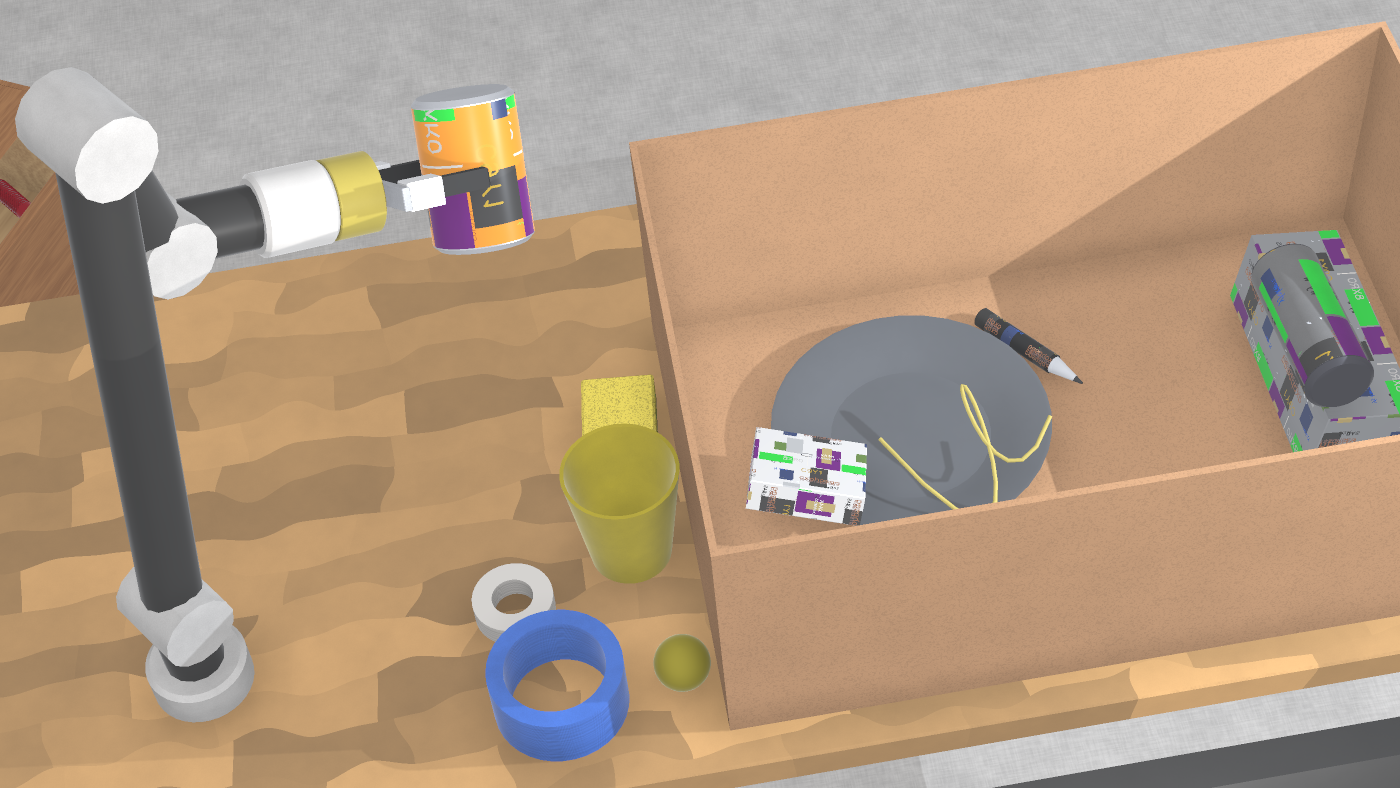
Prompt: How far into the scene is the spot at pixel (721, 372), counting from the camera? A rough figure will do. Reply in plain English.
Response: I'd estimate 2.0 meters.

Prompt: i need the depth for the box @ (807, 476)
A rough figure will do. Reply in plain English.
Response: Its depth is about 1.8 meters.

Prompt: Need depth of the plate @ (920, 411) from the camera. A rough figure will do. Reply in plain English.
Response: Its depth is about 2.0 meters.

